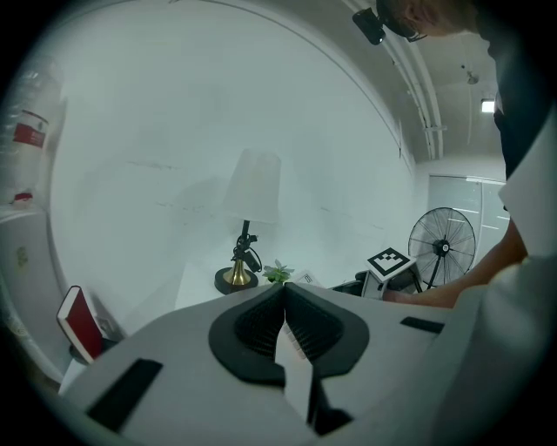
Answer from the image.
Measured from the camera, the surface at (305, 175) is 559mm away.
Between the surface at (184, 267) and the surface at (389, 131), the distance is 1937mm.
With the surface at (389, 131) set to zero depth, the surface at (393, 235) sits at 362mm.
Of the surface at (285, 214) and the surface at (193, 196), the one sitting further away is the surface at (285, 214).
The surface at (184, 267) sits 387mm from the camera.
